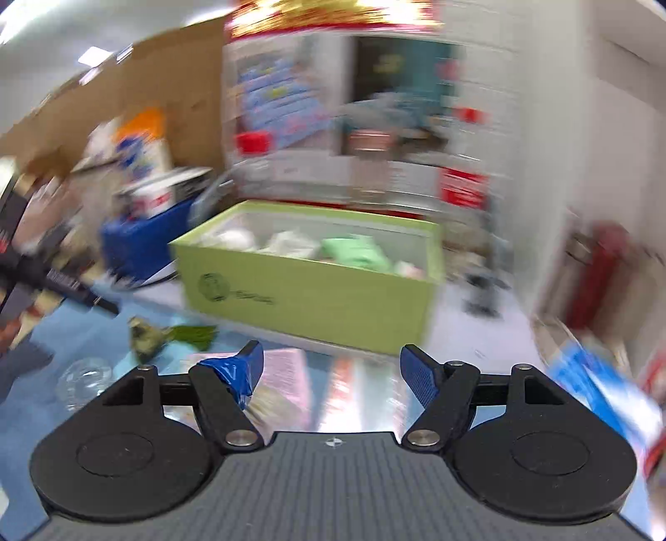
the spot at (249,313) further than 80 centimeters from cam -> No
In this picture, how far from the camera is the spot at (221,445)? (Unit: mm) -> 53 millimeters
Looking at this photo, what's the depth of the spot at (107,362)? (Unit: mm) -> 278 millimeters
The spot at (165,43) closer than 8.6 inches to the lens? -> No
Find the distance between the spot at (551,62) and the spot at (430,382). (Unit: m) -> 0.445 meters
